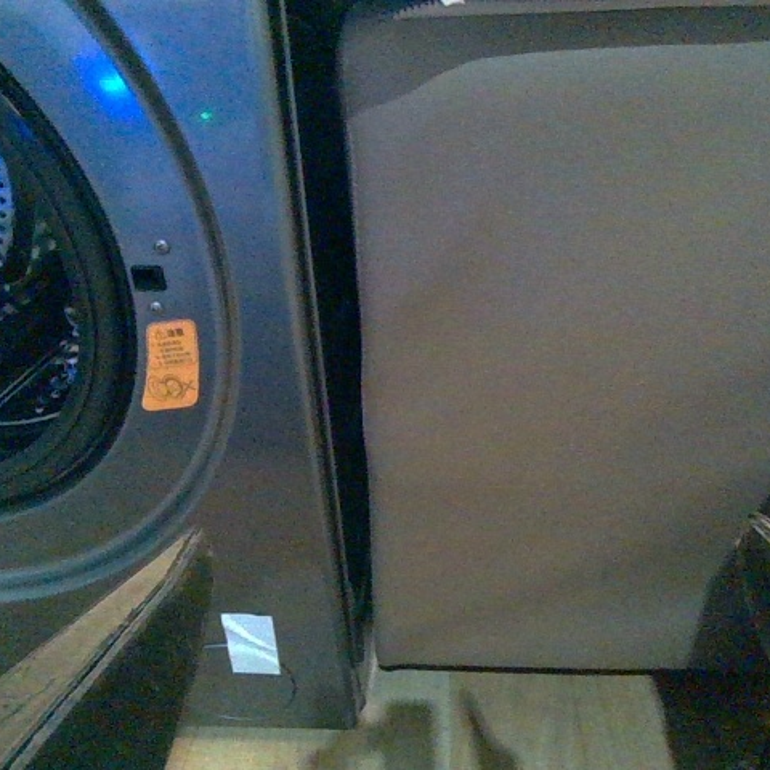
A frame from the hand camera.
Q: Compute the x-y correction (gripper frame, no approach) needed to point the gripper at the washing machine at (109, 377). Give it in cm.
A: 20.3 cm left, 13.0 cm down
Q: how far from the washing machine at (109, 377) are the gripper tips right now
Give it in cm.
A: 37.5 cm
